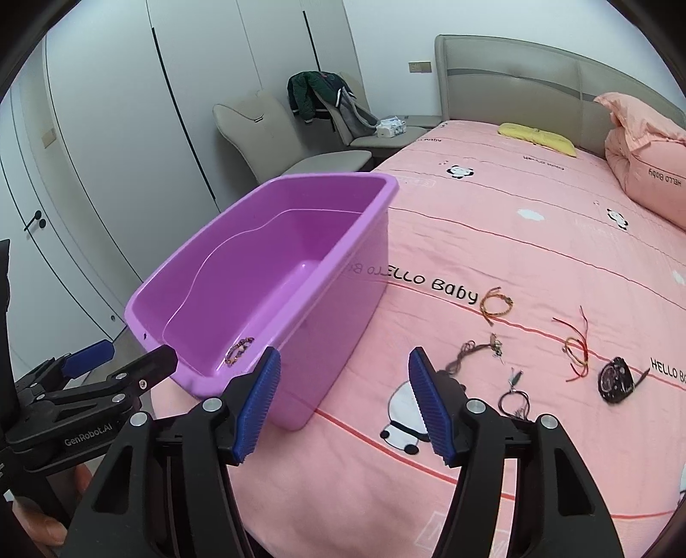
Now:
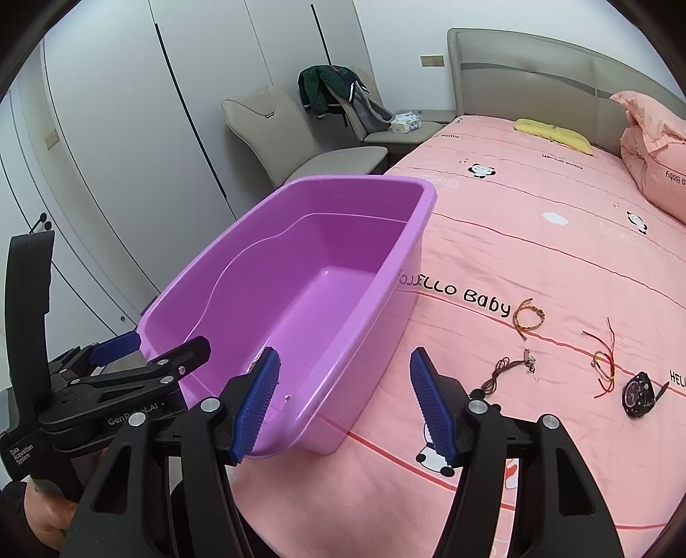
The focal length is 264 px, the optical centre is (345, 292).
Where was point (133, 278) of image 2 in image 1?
[124, 278]
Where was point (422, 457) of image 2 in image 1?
[386, 434]
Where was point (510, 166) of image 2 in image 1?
[490, 168]
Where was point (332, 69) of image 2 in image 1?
[321, 75]
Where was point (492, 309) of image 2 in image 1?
[459, 297]
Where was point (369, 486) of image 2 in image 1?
[334, 462]
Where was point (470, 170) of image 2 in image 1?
[449, 171]
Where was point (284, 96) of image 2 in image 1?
[272, 101]
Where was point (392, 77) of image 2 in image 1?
[380, 83]
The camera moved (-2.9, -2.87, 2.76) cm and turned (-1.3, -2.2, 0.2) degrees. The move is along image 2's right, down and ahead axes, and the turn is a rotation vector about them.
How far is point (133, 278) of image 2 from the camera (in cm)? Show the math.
Same point in image 1: (124, 278)
Lens distortion: too large to triangulate
Depth ~ 122.9 cm
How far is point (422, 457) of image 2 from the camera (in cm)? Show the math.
Same point in image 1: (386, 434)
Lens distortion: too large to triangulate
Depth ~ 25.2 cm
